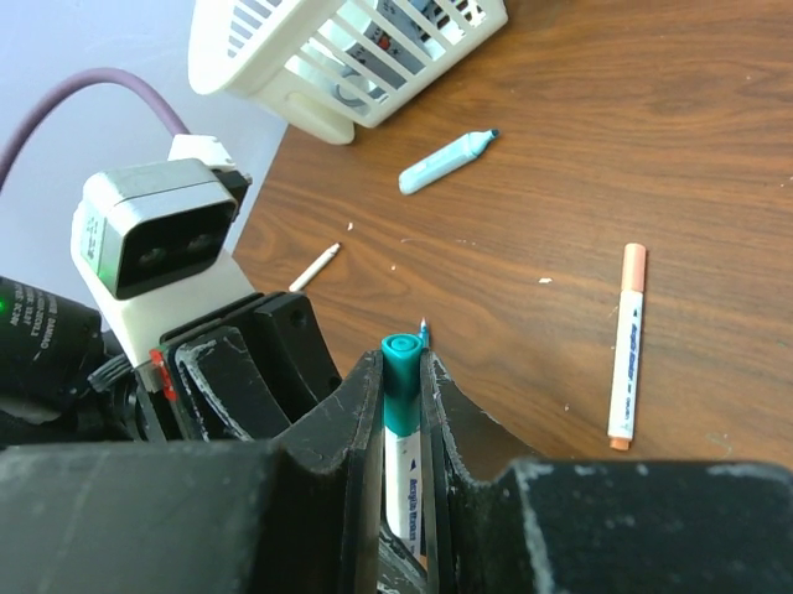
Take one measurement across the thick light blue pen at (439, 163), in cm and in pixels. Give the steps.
True size ≈ 10.0 cm
Endpoints: (399, 187), (497, 131)
Size in pixels = √((497 − 399)² + (187 − 131)²) = 113 px
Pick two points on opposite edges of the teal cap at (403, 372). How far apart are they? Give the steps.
True size ≈ 3.3 cm
Endpoints: (403, 333), (403, 436)
Size in pixels = 436 − 333 = 103 px
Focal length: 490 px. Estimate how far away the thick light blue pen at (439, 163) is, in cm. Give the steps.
Depth = focal length × true size / size in pixels = 490 × 10.0 / 113 = 43.4 cm
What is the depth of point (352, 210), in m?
0.51
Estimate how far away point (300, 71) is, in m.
0.42
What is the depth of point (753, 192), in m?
0.27
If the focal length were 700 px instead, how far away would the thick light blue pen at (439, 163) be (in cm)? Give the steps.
Depth = focal length × true size / size in pixels = 700 × 10.0 / 113 = 61.9 cm
